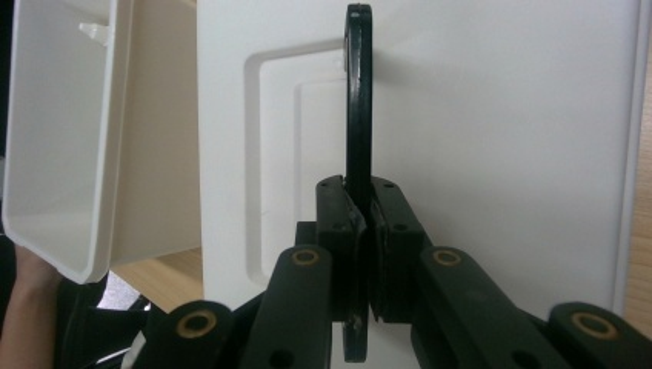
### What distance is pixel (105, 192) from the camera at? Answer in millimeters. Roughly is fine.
228

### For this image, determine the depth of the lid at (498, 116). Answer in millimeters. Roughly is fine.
150

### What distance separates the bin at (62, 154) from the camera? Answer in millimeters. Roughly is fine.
346

